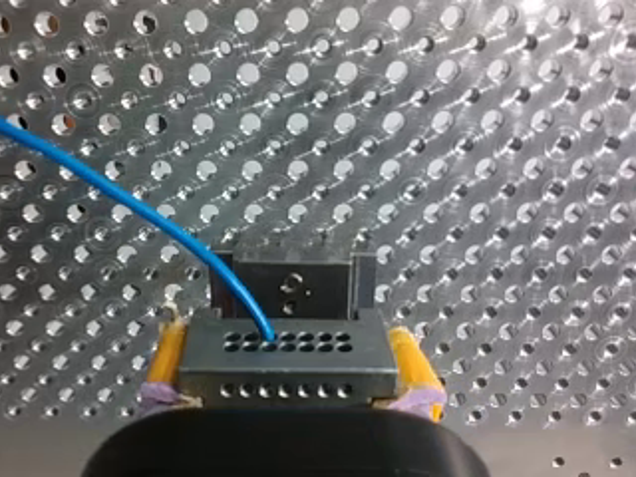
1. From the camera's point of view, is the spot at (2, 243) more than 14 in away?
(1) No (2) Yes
1
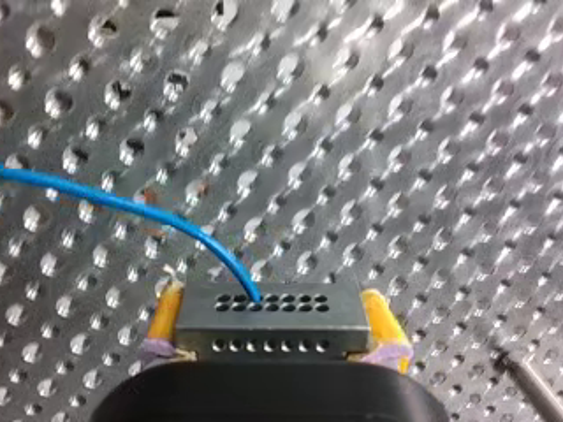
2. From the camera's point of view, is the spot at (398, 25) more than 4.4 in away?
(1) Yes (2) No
1
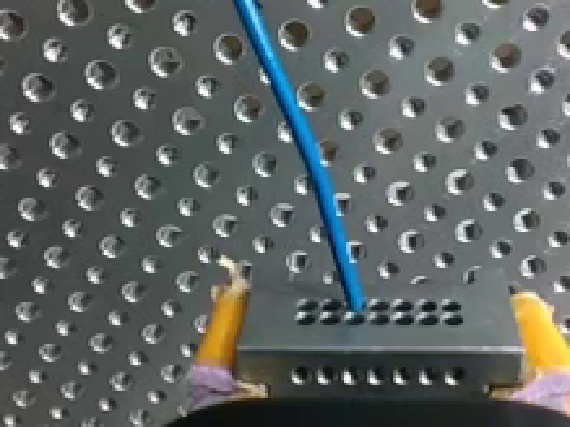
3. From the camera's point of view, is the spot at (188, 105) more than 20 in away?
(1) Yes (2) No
2
